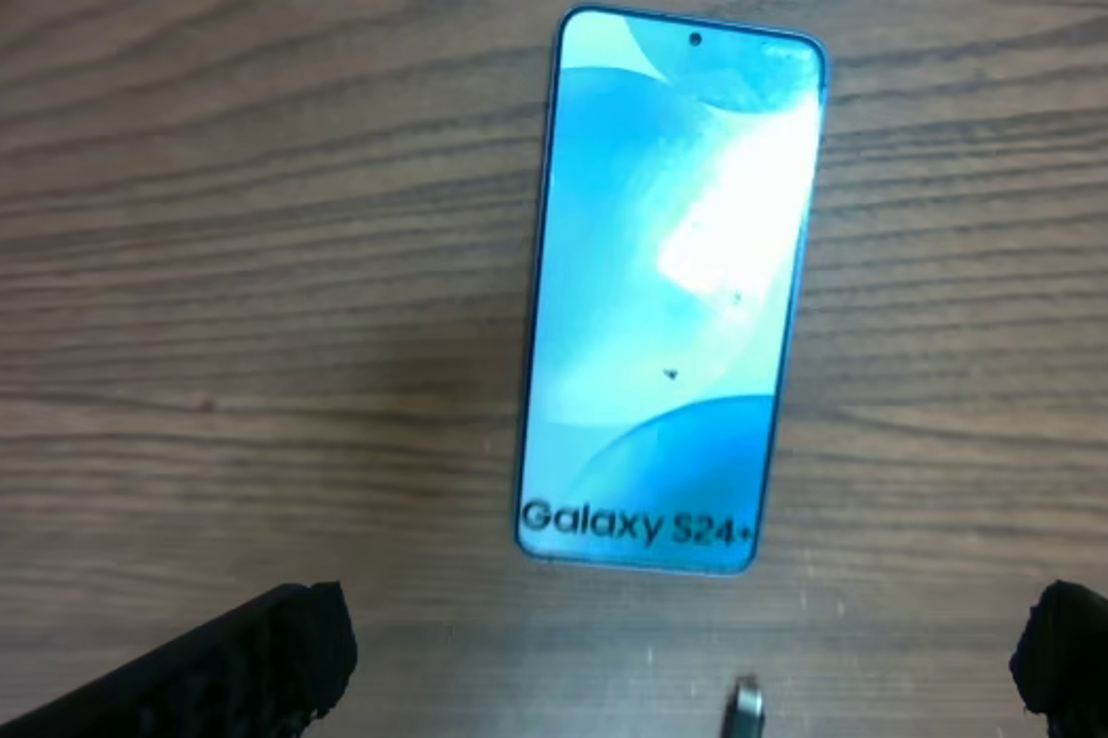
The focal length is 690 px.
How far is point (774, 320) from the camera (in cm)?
19.8
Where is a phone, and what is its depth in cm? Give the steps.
Position in the image: (684, 134)
Endpoints: (536, 278), (791, 307)
Size in pixels = √((791 − 536)² + (307 − 278)²) = 257 px
Real size ≈ 7.3 cm
Depth = focal length × real size / size in pixels = 690 × 7.3 / 257 = 19.6 cm
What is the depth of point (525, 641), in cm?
21.9
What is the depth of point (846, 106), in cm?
19.9
